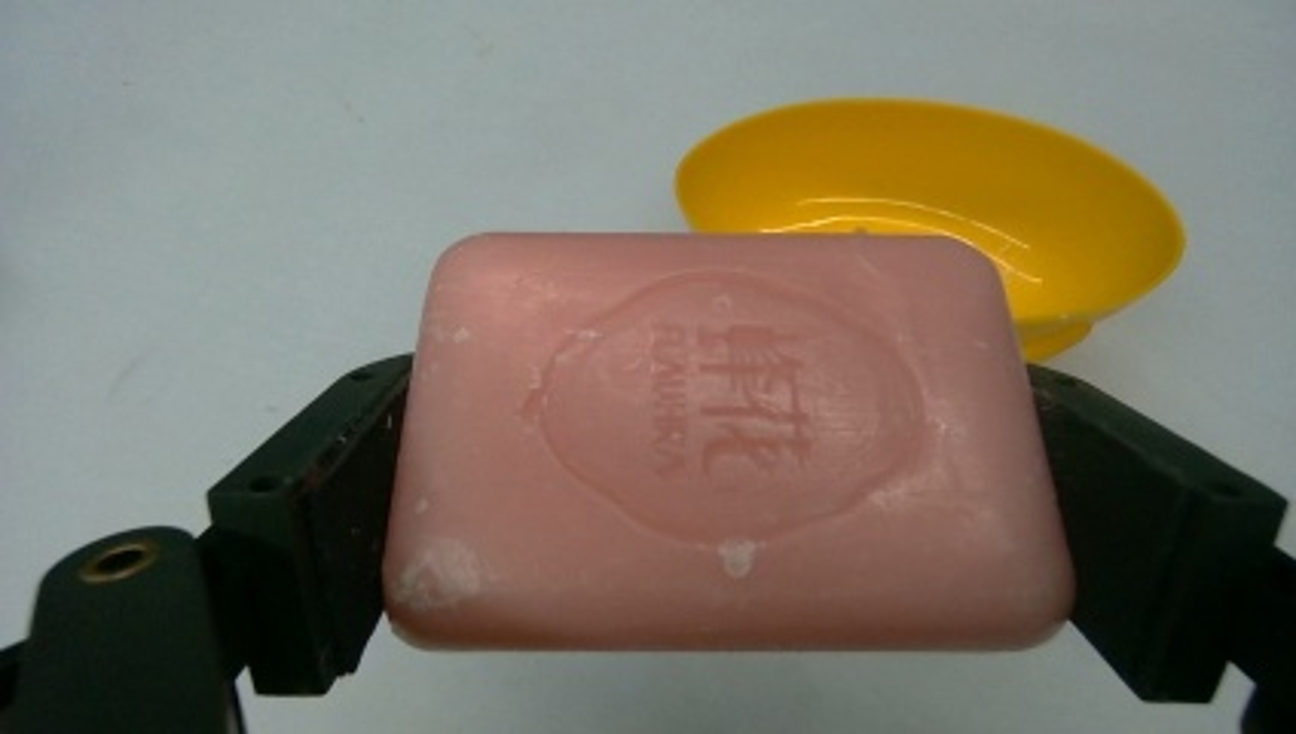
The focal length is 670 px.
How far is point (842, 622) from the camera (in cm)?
7.0
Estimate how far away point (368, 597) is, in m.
0.077
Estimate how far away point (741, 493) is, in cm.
7.3
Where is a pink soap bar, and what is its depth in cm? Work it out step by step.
Pixel: (722, 451)
Edges: (405, 441), (1040, 441)
Apparent size = 1040 - 405 = 635 px
True size ≈ 7.5 cm
Distance from the camera = focal length × true size / apparent size = 670 × 7.5 / 635 = 7.9 cm
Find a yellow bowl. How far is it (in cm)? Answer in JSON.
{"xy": [887, 166], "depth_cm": 20.3}
